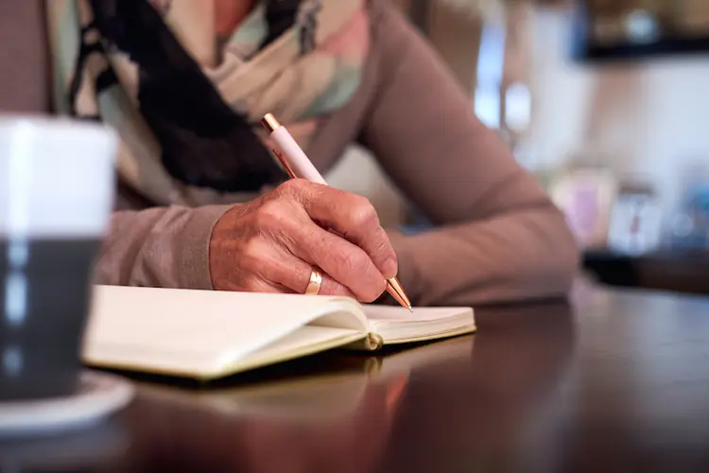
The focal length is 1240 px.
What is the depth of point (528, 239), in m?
1.012
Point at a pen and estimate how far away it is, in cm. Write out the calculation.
Location: (312, 174)
Edge pixels: (263, 117), (412, 310)
Span in the image = sqrt((412 - 263)**2 + (310 - 117)**2) = 244 px
Physical span ~ 15.0 cm
Depth = focal length * physical span / span in the image = 1240 * 15.0 / 244 = 76.2 cm
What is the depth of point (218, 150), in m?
1.025
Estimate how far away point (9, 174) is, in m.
0.453
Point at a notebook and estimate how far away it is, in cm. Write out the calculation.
Location: (243, 328)
Edge pixels: (84, 334), (473, 323)
Span in the image = sqrt((473 - 84)**2 + (334 - 323)**2) = 389 px
Physical span ~ 18.3 cm
Depth = focal length * physical span / span in the image = 1240 * 18.3 / 389 = 58.3 cm
